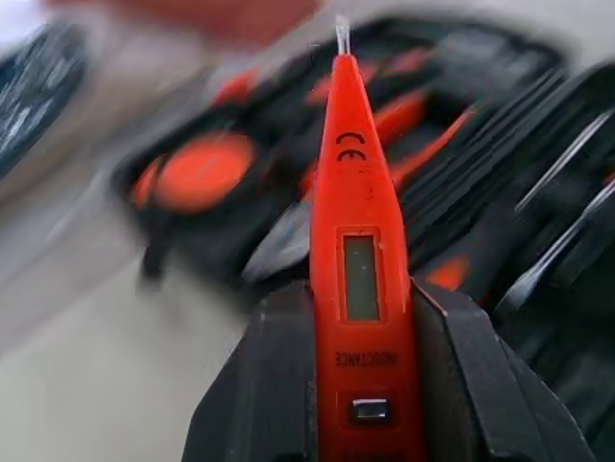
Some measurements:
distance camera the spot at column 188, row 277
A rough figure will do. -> About 0.24 meters.
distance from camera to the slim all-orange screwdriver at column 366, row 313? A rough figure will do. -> About 0.08 meters.
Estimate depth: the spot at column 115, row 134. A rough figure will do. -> About 0.33 meters.
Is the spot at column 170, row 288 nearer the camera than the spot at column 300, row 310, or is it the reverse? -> The spot at column 300, row 310.
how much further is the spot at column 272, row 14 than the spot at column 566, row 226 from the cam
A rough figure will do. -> About 0.20 meters.
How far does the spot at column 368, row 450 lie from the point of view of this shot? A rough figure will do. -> About 0.07 meters.
